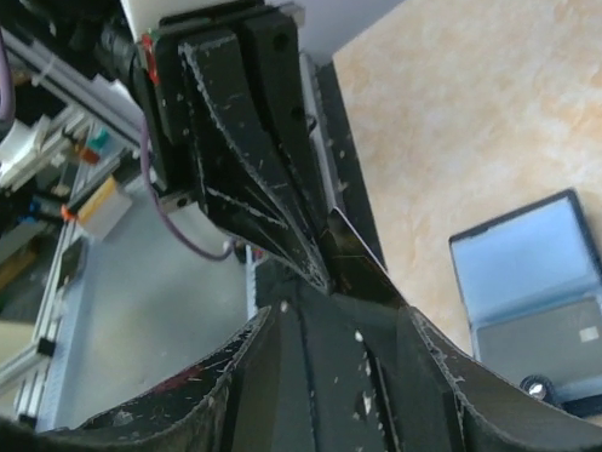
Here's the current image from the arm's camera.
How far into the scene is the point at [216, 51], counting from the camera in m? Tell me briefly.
Somewhere near 0.212 meters.
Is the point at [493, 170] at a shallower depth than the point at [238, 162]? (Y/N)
N.
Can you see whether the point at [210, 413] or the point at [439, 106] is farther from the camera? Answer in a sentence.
The more distant is the point at [439, 106].
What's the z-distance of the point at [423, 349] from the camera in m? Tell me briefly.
Close to 0.106 meters.
